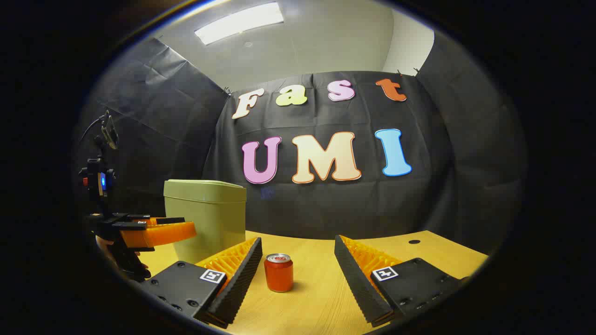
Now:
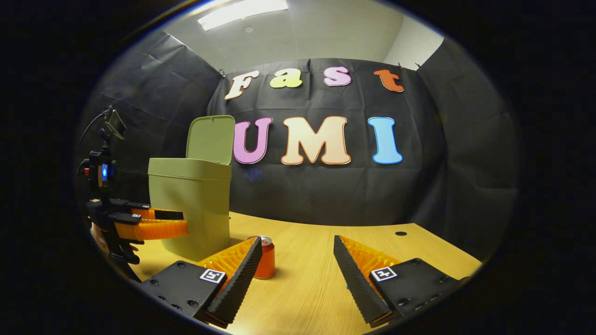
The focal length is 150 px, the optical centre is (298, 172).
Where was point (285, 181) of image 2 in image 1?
[297, 200]
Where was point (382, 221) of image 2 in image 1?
[395, 232]
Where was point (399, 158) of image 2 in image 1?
[408, 169]
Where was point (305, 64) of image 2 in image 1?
[308, 80]
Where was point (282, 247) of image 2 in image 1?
[299, 262]
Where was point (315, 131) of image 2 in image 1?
[324, 148]
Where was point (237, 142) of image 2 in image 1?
[247, 163]
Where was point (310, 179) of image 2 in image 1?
[322, 196]
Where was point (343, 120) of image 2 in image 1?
[351, 135]
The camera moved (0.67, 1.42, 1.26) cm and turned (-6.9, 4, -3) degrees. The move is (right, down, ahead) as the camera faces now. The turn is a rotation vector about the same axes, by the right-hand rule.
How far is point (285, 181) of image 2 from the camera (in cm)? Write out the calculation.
Same point in image 1: (297, 200)
Lens distortion: small
With the camera's turn undone = (297, 200) rotated by (6.9, -4, 3) degrees = (286, 181)
Parallax in x = 286 − 285 = 1 px, too small to triangulate
Depth by eye ≈ 81.1 cm
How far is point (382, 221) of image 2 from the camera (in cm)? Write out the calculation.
Same point in image 1: (395, 232)
Lens distortion: too large to triangulate
Depth by eye ≈ 66.7 cm
